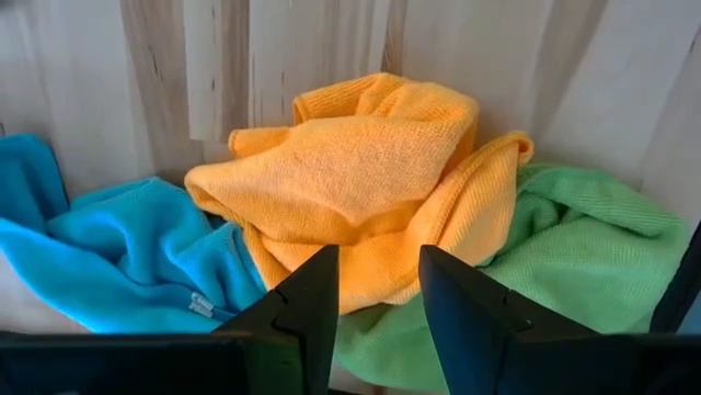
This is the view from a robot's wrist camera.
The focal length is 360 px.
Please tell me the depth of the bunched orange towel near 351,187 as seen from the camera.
Looks like 0.204 meters.
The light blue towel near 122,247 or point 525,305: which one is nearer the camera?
Point 525,305 is closer to the camera.
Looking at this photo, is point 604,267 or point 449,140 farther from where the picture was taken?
Point 604,267.
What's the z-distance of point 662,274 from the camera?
The camera is 0.215 meters from point 662,274.
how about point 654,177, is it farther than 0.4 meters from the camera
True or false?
false
